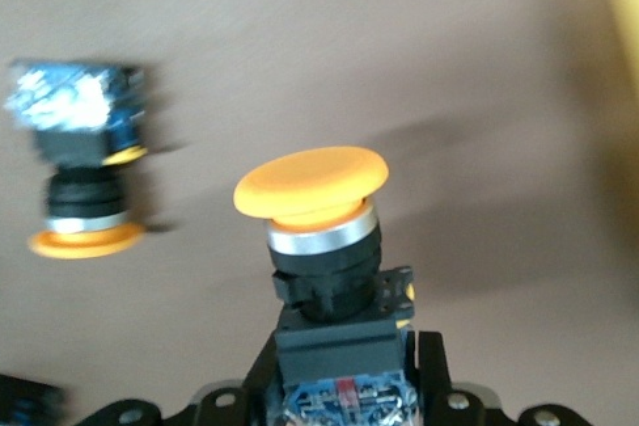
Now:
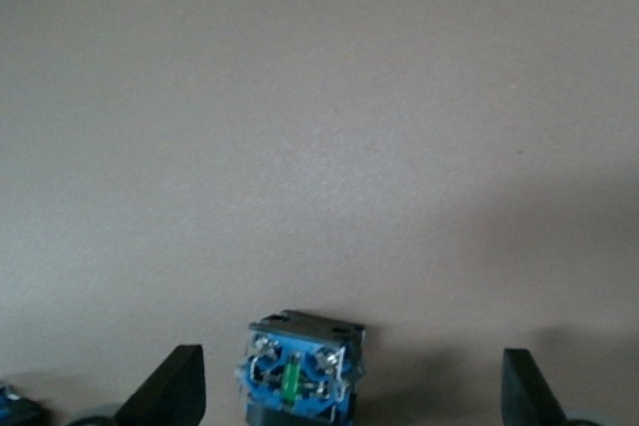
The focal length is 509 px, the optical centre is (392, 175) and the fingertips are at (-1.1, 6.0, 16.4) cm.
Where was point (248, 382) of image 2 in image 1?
[19, 113]
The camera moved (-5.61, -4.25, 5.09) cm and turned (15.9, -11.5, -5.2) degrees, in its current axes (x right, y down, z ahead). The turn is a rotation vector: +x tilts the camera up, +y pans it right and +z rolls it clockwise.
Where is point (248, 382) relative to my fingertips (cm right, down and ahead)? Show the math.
Match in image 1: (19, 113)
Lens distortion: small
Corrected for the turn = (19, 113) rotated by (-15.9, 11.5, 5.2) degrees = (159, 229)
Disparity in y = 229 - 382 = -153 px
Pixels from centre = 229 - 175 = 54 px
Depth = (focal length * move down - pixels from centre * move ahead) / disparity = (509 * (-4.25) - 54 * 5.09) / (-153) = (-2163.25 - 274.86) / (-153) = -2438.11 / (-153) = 15.9 cm
Right of the camera = (x - centre x) * depth / focal length = (248 - 392) * 15.9 / 509 = -4.5 cm
Down from the camera = (y - centre y) * depth / focal length = (382 - 175) * 15.9 / 509 = 6.5 cm
Offset = (right, down, depth) - fingertips = (-4.5, 6.5, 15.9) - (-1.1, 6.0, 16.4) = (-3.4, 0.5, -0.5) cm
Between the fingers? maybe
